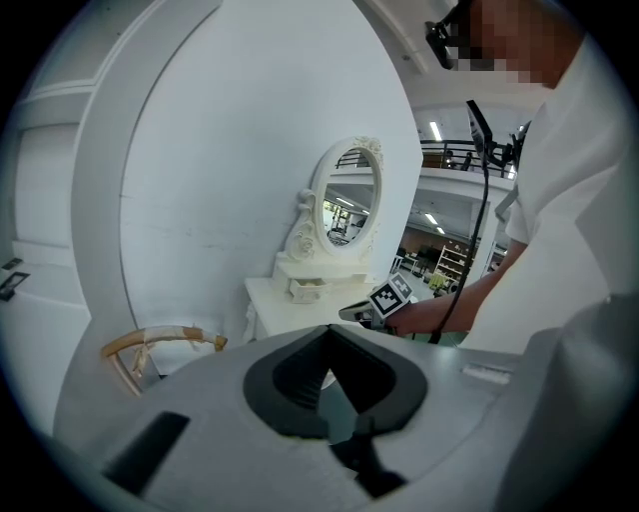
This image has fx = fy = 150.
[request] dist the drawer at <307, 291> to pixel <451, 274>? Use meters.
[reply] around 6.858 m
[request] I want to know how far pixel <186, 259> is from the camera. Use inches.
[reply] around 18.8 in
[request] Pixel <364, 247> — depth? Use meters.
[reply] around 1.051 m
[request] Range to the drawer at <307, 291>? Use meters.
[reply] around 0.587 m
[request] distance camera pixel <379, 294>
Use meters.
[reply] around 0.311 m
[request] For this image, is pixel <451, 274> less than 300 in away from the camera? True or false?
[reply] true
